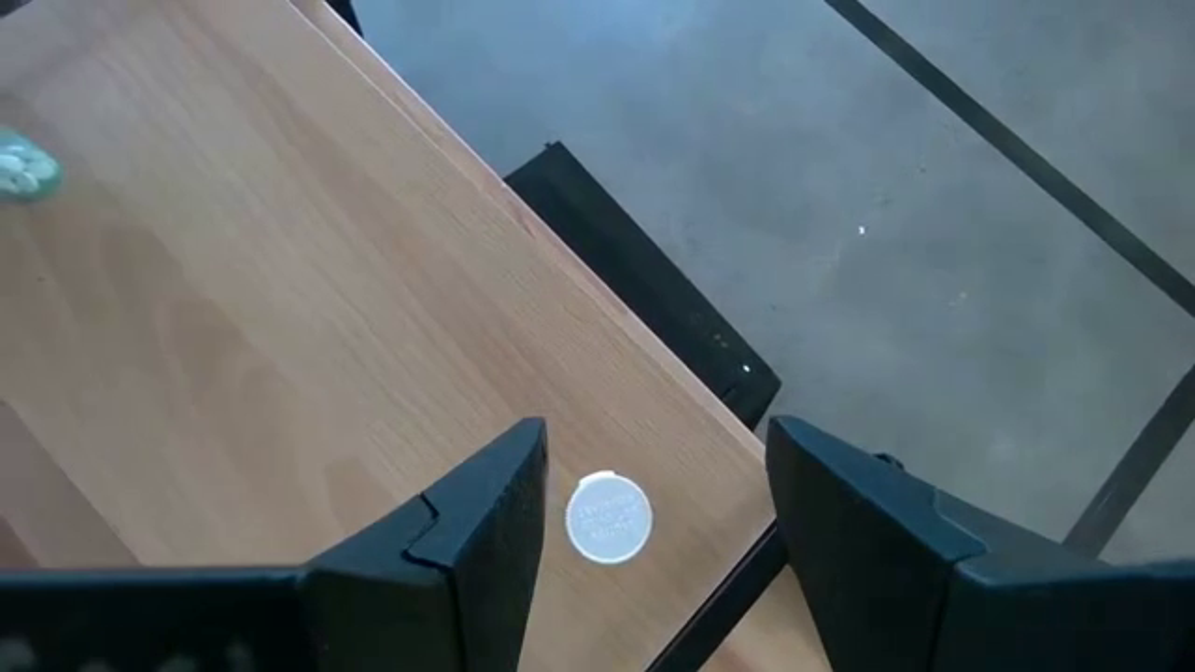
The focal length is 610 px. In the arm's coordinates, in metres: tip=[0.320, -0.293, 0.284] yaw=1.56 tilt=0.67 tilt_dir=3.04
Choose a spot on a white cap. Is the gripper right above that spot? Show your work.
White cap: pixel (607, 514)
Spot straight below the gripper: (625, 479)
Error right in the picture ≈ -0.006 m
Error up in the picture ≈ -0.011 m
Picture right, in the arm's axes = (cos(yaw), sin(yaw)) = (cos(1.56), sin(1.56)) = (0.011, 1.000)
Picture up, in the arm's axes = (-sin(yaw), cos(yaw)) = (-1.000, 0.011)
Move = error right × picture right + error up × picture up = -0.006 × (0.011, 1.000) + (-0.011) × (-1.000, 0.011) = (0.011, -0.006) m
Target = tip + move = (0.320, -0.293) + (0.011, -0.006) = (0.331, -0.299) m
Distance to move = √(0.011² + (-0.006)²) = 0.013 m
Lined up (within 0.02 m)? 0.013 < 0.02, so yes
